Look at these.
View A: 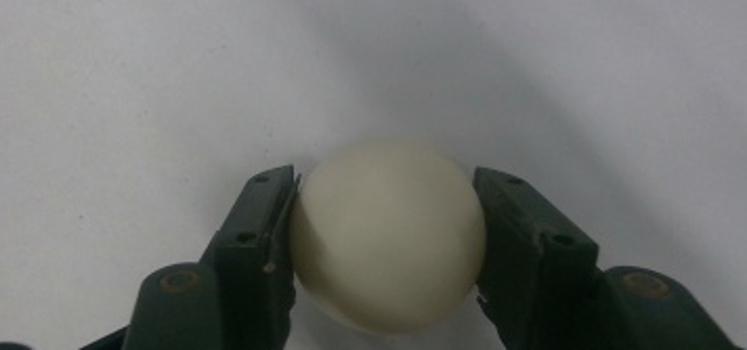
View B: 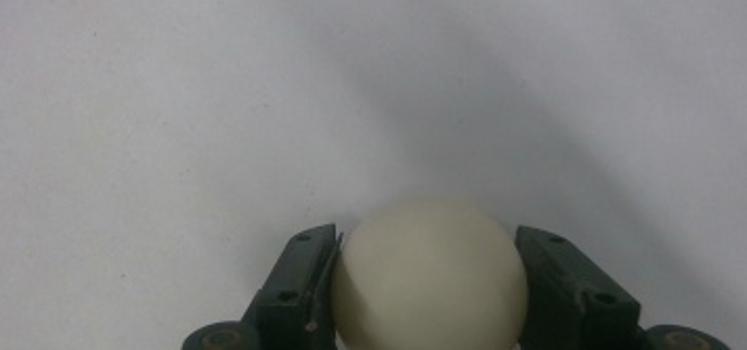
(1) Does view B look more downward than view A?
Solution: No
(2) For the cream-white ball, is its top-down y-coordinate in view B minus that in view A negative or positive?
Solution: Positive
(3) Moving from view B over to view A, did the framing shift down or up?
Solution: Down
